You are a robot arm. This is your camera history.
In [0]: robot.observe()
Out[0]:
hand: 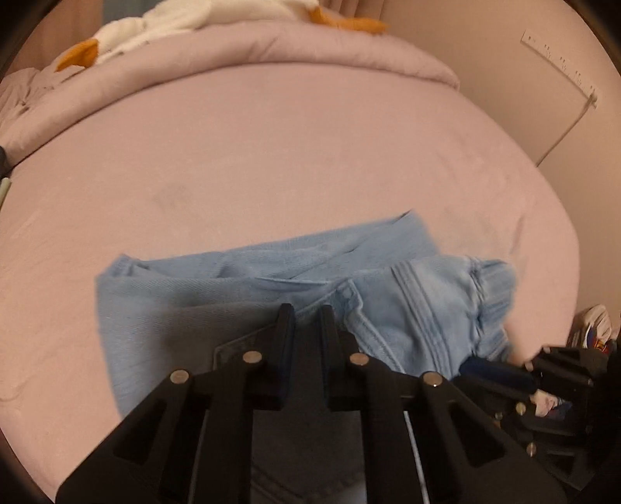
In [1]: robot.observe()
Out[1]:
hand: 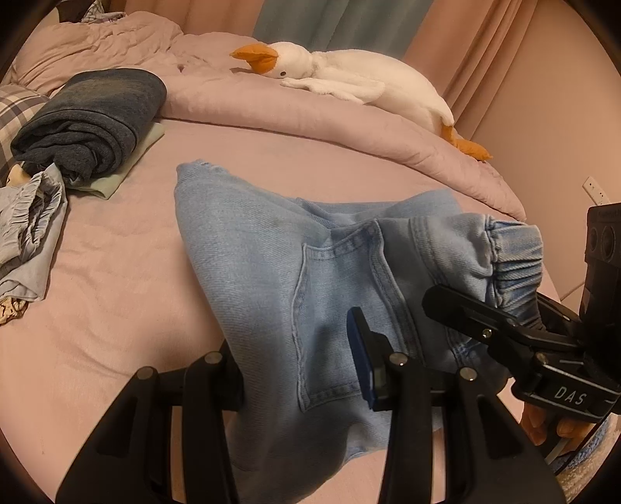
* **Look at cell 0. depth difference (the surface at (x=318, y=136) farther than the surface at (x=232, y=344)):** 3 inches
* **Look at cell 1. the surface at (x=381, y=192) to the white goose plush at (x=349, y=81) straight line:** 13 inches
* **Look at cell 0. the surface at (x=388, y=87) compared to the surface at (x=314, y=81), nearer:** the surface at (x=314, y=81)
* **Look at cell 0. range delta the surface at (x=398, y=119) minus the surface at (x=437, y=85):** -8 inches
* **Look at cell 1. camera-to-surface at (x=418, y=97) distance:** 19 inches
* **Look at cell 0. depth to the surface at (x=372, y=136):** 8 inches
